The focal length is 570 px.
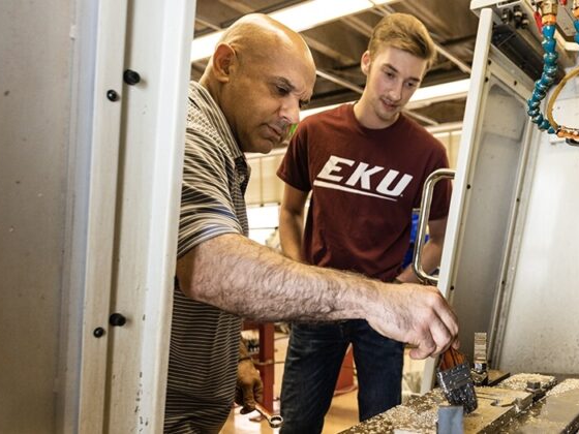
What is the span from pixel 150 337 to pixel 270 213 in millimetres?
7275

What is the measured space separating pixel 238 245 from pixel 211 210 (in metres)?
0.08

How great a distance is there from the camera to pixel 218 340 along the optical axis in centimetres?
130

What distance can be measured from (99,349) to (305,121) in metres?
1.42

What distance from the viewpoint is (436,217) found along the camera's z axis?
203cm

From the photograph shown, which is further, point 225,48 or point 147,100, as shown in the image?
point 225,48

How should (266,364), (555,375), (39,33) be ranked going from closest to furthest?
(39,33) < (555,375) < (266,364)

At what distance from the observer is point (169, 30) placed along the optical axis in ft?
2.28

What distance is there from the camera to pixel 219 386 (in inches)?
51.8

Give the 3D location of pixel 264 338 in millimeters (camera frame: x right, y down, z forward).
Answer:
(-146, 751, 3597)

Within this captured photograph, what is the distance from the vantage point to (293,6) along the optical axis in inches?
123

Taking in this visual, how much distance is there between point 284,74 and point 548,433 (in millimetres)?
910

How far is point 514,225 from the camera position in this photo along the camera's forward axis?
1.96 m

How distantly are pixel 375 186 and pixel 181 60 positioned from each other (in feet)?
4.00

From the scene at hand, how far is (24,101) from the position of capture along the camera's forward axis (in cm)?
64

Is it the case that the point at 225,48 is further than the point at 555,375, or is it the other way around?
the point at 555,375

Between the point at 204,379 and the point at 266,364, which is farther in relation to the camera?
the point at 266,364

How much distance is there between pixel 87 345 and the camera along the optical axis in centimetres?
67

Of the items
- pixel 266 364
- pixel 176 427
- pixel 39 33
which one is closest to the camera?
pixel 39 33

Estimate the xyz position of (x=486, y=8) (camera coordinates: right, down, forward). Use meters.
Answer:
(0.53, -0.56, 1.48)

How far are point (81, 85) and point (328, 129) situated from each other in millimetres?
1318

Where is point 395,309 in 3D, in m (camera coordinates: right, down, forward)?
(0.16, 0.14, 0.86)

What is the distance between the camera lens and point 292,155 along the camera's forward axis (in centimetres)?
201
